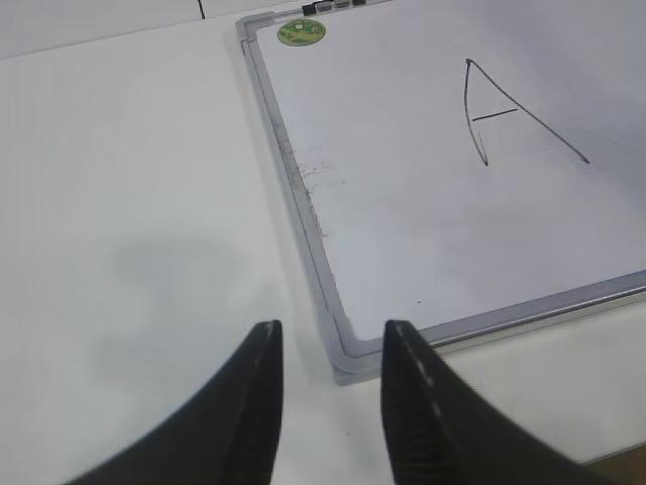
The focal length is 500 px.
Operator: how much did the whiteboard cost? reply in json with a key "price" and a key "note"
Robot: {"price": null, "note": "can't tell the price of the whiteboard from the photo"}
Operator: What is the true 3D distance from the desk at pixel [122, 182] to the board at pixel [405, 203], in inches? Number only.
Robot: 9.8
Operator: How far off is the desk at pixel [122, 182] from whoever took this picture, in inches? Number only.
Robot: 17.4
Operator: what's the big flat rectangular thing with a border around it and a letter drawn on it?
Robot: it's a whiteboard.
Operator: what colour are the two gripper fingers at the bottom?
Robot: black
